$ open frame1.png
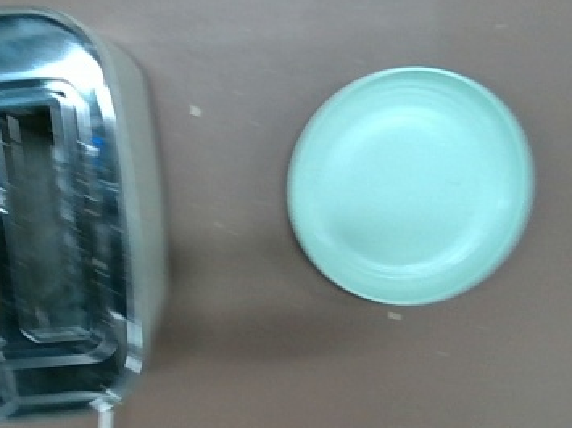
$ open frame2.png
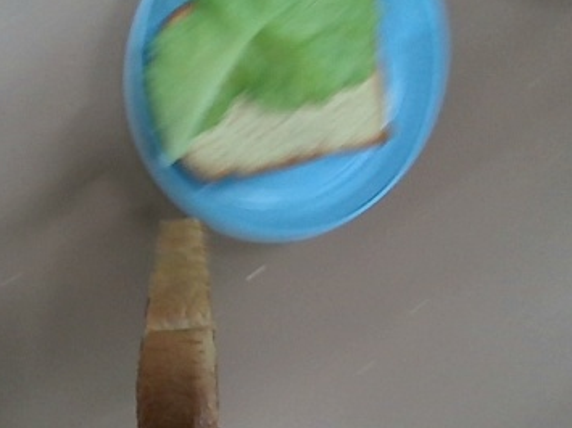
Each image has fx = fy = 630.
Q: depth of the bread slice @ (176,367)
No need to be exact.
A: 137 mm.
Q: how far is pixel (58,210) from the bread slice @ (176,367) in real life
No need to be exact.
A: 247 mm.
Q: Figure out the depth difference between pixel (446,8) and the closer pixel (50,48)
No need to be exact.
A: 87 mm.
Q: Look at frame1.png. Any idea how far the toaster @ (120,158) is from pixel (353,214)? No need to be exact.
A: 246 mm.
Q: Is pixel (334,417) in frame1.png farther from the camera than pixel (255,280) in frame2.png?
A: Yep.
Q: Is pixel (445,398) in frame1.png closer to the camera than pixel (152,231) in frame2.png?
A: Nope.
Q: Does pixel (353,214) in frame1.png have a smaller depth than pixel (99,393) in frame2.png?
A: Nope.
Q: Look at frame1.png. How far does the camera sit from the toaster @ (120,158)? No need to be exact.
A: 358 mm.
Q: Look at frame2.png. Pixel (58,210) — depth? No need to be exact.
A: 356 mm.
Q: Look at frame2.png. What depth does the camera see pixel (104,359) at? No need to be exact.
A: 393 mm.
